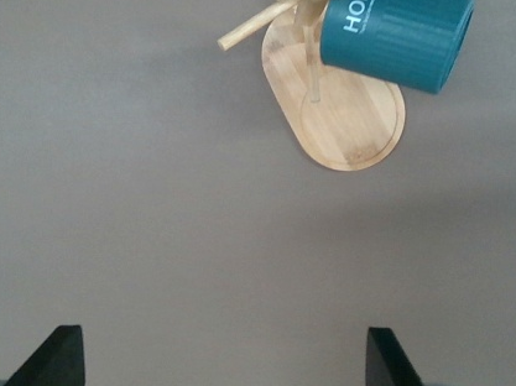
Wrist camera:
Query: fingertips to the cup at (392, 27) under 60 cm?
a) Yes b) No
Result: a) Yes
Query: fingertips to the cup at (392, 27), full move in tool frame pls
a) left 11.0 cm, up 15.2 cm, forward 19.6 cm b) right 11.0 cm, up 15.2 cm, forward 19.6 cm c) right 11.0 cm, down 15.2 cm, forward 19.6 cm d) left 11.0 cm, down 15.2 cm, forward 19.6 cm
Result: b) right 11.0 cm, up 15.2 cm, forward 19.6 cm
